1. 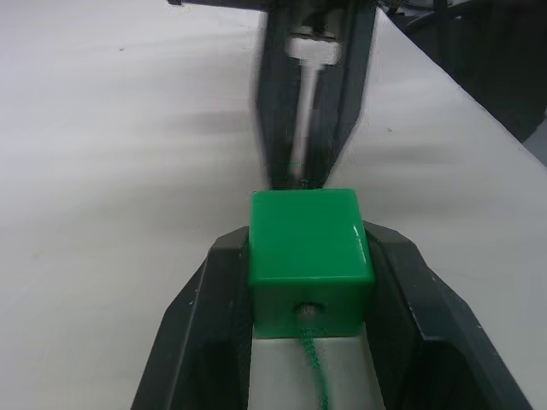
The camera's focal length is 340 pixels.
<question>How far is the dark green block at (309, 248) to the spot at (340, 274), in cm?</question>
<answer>0.9cm</answer>
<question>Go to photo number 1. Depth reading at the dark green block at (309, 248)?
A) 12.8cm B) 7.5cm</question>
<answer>B</answer>
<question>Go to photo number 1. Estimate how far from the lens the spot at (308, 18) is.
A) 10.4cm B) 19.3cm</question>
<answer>A</answer>
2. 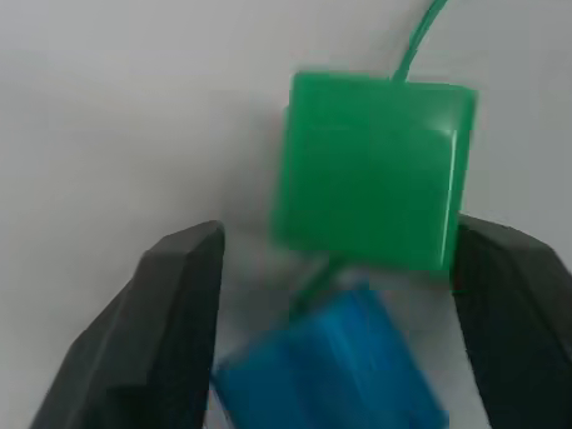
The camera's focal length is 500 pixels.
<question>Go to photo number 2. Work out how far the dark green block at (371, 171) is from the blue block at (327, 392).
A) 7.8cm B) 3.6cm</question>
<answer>B</answer>
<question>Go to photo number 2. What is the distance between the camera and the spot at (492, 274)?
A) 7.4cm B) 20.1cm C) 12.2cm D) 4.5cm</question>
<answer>A</answer>
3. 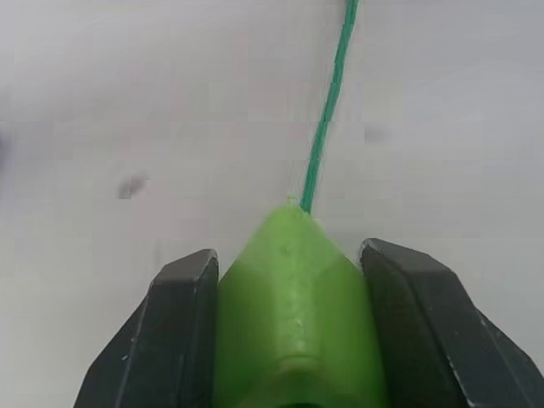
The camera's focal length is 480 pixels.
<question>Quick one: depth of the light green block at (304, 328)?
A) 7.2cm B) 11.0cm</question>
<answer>A</answer>
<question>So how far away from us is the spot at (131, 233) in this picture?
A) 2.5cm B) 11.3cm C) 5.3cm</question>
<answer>B</answer>
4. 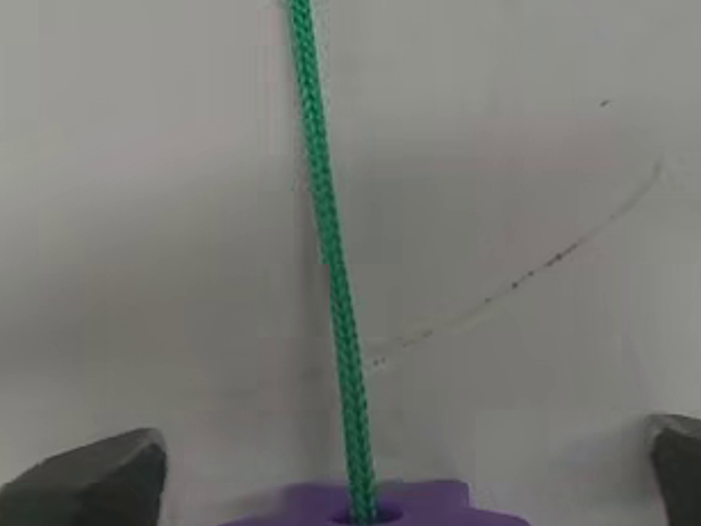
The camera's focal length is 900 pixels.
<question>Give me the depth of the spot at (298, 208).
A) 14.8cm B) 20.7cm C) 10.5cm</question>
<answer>C</answer>
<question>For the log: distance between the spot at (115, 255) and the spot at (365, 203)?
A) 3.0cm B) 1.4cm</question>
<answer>A</answer>
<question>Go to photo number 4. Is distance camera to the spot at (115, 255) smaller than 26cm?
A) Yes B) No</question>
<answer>A</answer>
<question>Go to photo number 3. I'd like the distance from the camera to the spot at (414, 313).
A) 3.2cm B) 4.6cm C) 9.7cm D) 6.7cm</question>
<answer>D</answer>
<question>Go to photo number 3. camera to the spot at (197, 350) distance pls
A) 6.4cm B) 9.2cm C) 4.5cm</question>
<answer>A</answer>
